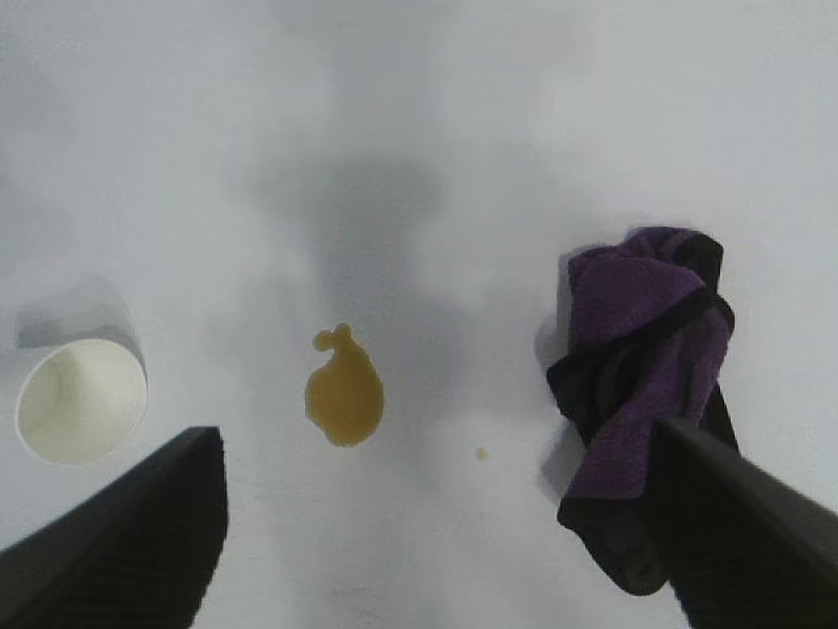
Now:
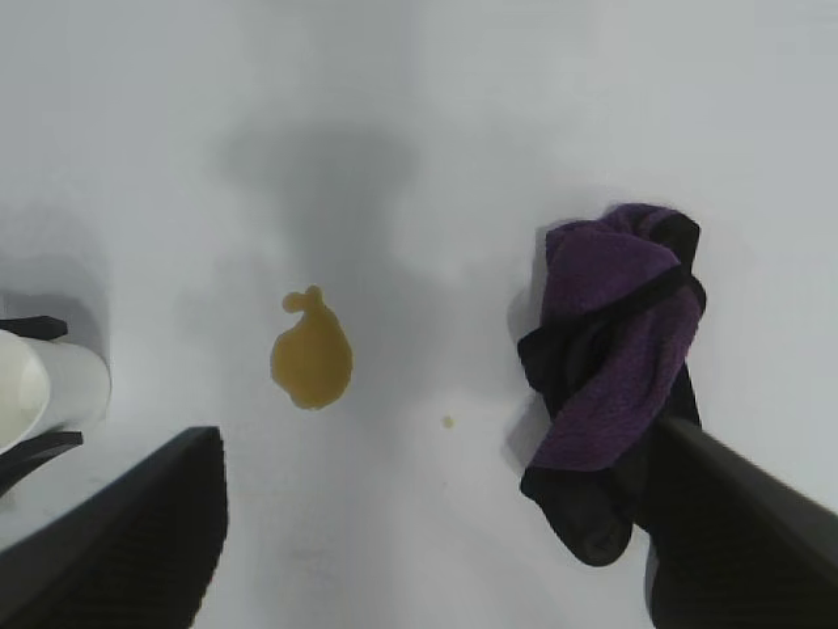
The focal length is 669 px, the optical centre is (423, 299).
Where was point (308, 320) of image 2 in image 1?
[338, 358]
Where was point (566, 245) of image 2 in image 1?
[589, 272]
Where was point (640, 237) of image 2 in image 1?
[663, 261]
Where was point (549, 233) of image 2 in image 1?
[571, 261]
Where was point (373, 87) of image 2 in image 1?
[391, 127]
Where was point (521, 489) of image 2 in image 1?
[559, 519]
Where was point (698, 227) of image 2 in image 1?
[721, 248]
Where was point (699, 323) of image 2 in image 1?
[729, 343]
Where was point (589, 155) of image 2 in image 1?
[607, 181]
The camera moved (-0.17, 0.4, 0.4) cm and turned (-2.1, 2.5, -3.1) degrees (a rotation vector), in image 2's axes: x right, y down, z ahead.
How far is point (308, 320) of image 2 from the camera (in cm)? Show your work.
In image 1: (338, 358)
Lens distortion: small
Corrected for the turn = (338, 358) rotated by (2.1, -2.5, 3.1) degrees = (306, 328)
Shift in y = 328 - 320 = 8 px, too small to triangulate
Estimated depth ≈ 32.4 cm
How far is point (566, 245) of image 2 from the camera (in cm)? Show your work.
In image 1: (589, 272)
Lens distortion: small
Corrected for the turn = (589, 272) rotated by (2.1, -2.5, 3.1) degrees = (560, 256)
Shift in y = 256 - 245 = 11 px
Pixels from centre = 256 - 299 = -43 px
Depth = (focal length * move down - pixels from centre * move ahead) / shift = (669 * 0.4 - (-43) * 0.4) / 11 = (267.6 - (-17.2)) / 11 = 284.8 / 11 = 25.9 cm
